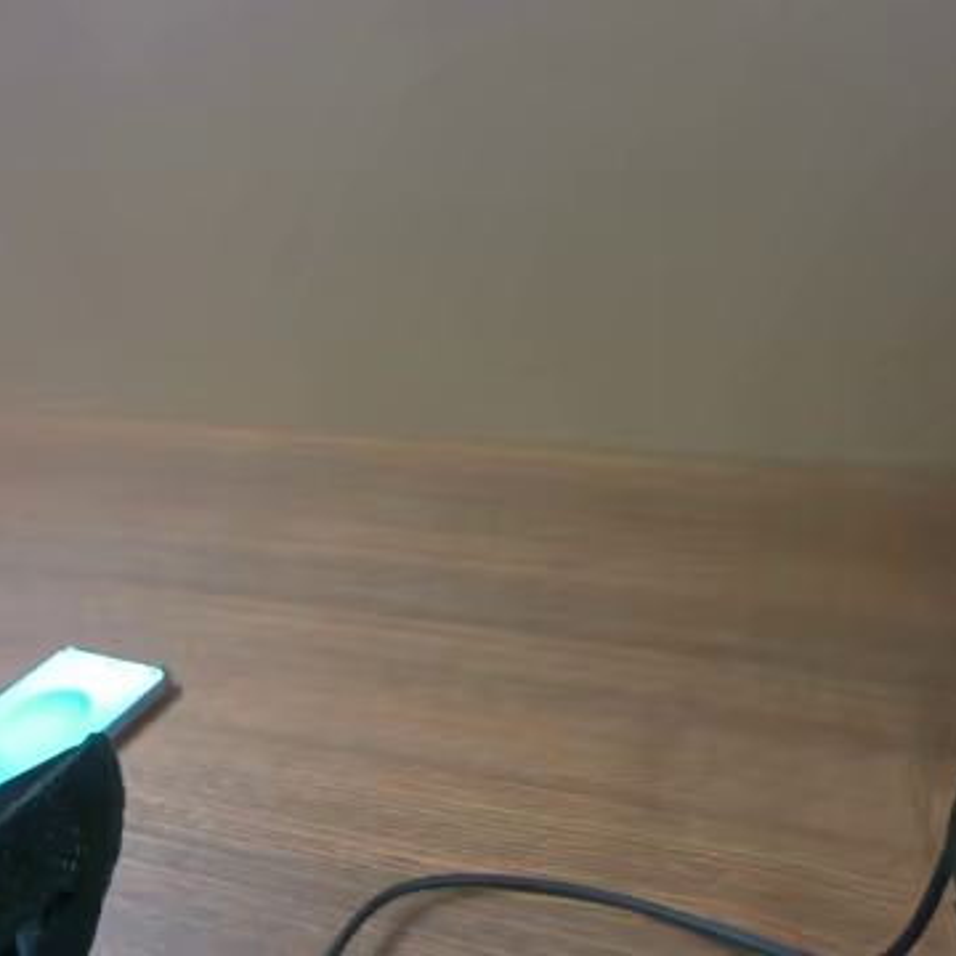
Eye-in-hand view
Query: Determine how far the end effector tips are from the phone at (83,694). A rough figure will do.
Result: About 14 inches
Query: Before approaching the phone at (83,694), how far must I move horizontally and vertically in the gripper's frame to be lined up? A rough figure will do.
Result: Left by 8 inches, then down by 7 inches
